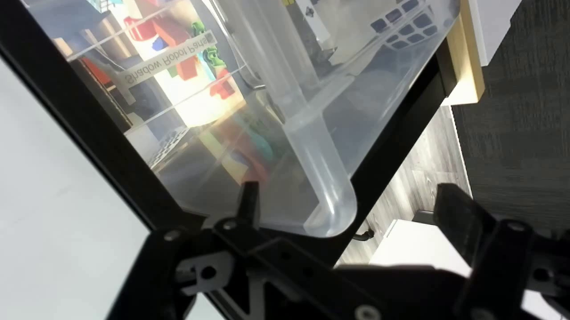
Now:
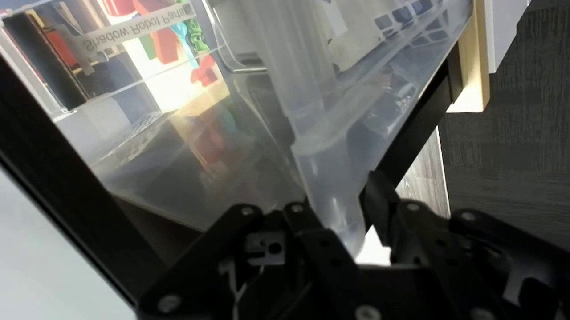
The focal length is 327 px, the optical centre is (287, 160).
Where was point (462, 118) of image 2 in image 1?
[479, 109]
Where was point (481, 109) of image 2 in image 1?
[476, 100]
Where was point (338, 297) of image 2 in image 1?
on the gripper
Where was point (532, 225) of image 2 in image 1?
[561, 213]
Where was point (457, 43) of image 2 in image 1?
[445, 39]
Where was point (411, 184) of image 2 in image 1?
[432, 179]
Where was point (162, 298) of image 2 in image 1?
on the gripper
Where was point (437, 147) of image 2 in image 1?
[455, 140]
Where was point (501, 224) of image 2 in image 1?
on the gripper
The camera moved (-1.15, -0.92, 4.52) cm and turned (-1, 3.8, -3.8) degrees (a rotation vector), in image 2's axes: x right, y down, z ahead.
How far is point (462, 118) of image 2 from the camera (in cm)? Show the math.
Match in image 1: (479, 109)
Lens distortion: small
Without the rotation = (479, 109) rotated by (1, -3.8, 3.8) degrees = (454, 117)
Parallax in x = 454 - 462 = -8 px, too small to triangulate
Depth by eye ≈ 135.2 cm
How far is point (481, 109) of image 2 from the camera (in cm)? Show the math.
Match in image 1: (476, 100)
Lens distortion: small
Without the rotation = (476, 100) rotated by (1, -3.8, 3.8) degrees = (452, 108)
Parallax in x = 452 - 481 = -29 px
Pixels from centre = 452 - 287 = 165 px
Depth = (focal length · move right - pixels from centre · move ahead) / parallax = (327 · (-1.15) - 165 · 4.52) / (-29) = (-376.05 - 745.8) / (-29) = -1121.85 / (-29) = 38.7 cm
